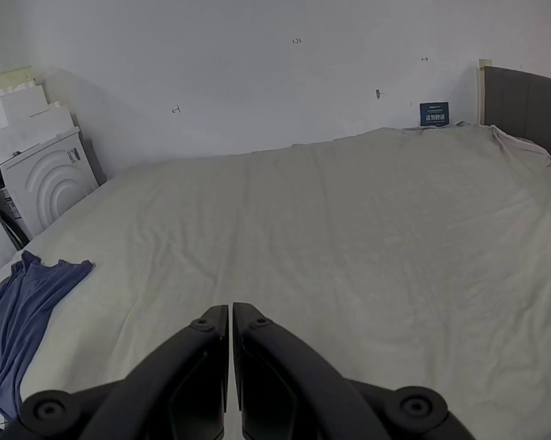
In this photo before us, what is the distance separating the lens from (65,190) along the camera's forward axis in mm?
986

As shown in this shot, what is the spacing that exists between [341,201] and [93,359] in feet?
2.103

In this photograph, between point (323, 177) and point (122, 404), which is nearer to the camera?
point (122, 404)

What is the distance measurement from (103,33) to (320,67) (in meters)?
1.155

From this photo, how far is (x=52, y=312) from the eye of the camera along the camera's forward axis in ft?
1.318

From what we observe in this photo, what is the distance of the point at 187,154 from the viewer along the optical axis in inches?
49.43

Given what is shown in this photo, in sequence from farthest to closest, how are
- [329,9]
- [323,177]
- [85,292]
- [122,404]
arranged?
[329,9]
[323,177]
[85,292]
[122,404]

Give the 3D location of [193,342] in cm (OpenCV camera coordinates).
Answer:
(-2.5, 4.1, 7.5)

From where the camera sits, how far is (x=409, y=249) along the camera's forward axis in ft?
1.507

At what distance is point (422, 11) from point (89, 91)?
182.8 cm

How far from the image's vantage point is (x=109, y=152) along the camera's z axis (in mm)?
1261

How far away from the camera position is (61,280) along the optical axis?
0.466m

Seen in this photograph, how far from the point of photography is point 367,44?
3.033 ft

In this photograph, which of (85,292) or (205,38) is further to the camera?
(205,38)

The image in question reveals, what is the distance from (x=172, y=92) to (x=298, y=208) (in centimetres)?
92.7

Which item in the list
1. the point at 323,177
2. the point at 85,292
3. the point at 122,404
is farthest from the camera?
the point at 323,177

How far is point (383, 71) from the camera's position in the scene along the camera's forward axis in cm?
98.4

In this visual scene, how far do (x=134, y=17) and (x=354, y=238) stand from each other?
4.520 ft

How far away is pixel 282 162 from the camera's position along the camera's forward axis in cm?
93.0

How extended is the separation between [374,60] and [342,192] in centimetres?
75.9

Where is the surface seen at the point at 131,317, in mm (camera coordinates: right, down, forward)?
(-262, 192, 404)

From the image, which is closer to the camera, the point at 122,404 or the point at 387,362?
the point at 122,404

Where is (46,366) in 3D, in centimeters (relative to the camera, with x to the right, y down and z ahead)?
(-40.8, 29.6, 28.9)
